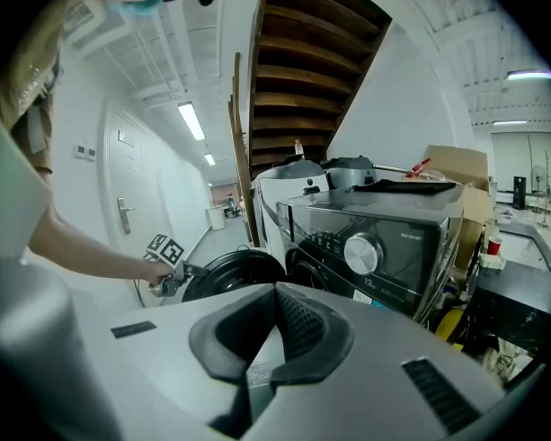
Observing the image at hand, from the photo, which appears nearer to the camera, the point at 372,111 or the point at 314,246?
the point at 314,246

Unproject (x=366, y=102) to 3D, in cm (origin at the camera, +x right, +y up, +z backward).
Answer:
(102.5, 132.4, -104.4)

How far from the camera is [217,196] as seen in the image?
4355 mm

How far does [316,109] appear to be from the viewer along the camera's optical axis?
126.8 cm

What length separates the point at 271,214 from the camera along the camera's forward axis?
1010 mm

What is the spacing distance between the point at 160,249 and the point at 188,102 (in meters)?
2.099

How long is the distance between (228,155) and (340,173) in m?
3.966

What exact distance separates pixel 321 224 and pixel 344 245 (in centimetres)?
7.8

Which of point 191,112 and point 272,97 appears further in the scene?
point 191,112

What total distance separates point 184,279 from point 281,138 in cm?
181.7

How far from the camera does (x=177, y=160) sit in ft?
8.175

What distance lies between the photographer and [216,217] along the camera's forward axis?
4.078m

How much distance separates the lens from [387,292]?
0.507 feet

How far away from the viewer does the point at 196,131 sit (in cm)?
201.3

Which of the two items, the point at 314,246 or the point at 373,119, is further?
the point at 373,119

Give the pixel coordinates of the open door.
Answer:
(233, 274)

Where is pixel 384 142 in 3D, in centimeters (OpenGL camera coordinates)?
(116.9, 82.6, -109.2)

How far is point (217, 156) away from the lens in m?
3.924
